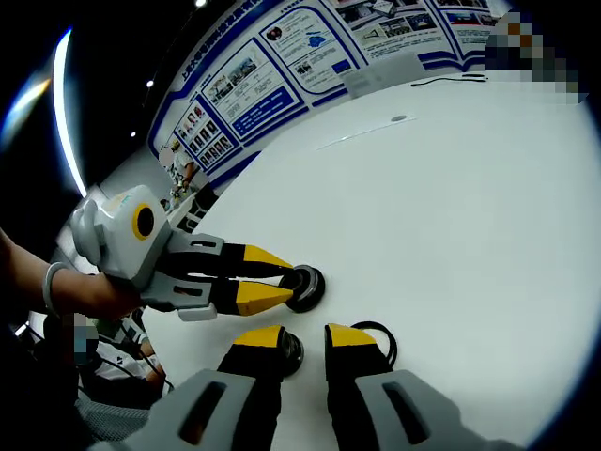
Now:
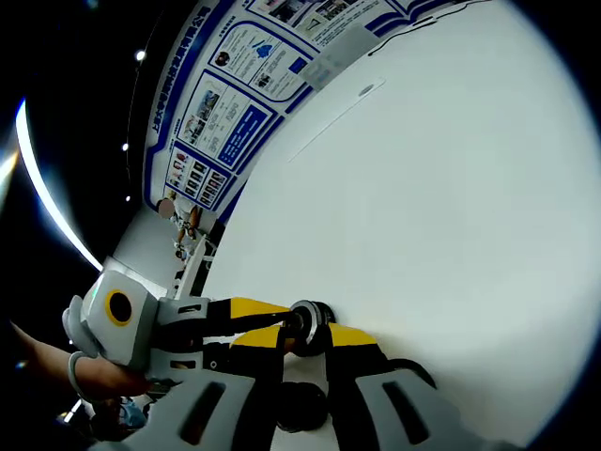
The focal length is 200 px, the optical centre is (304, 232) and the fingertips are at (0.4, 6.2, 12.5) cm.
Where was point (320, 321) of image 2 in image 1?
[315, 286]
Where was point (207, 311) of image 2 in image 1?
[221, 249]
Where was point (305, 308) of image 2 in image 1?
[307, 271]
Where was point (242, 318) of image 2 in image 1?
[253, 262]
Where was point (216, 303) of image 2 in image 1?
[231, 245]
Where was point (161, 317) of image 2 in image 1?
[172, 245]
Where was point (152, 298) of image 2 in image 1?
[168, 225]
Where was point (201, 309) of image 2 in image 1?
[215, 247]
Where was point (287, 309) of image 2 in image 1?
[291, 267]
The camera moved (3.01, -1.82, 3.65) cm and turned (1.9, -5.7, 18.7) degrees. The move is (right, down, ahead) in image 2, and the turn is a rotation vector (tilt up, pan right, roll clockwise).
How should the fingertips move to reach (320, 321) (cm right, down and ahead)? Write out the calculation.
In image 1: (315, 286)
Lens distortion: too large to triangulate
Depth ≈ 12.6 cm
Right of the camera ≈ 1.1 cm
Down from the camera ≈ 6.1 cm
From the fingertips = (right, down, depth) − fingertips = (1.1, 6.1, 12.6) − (0.4, 6.2, 12.5) = (0.7, -0.1, 0.1) cm
Is that point where the fingertips would close? yes
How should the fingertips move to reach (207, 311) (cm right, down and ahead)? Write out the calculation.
In image 1: (221, 249)
Lens distortion: too large to triangulate
Depth ≈ 14.2 cm
Right of the camera ≈ -8.0 cm
Down from the camera ≈ 6.5 cm
From the fingertips = (right, down, depth) − fingertips = (-8.0, 6.5, 14.2) − (0.4, 6.2, 12.5) = (-8.4, 0.3, 1.7) cm
Is that point where the fingertips would close? no
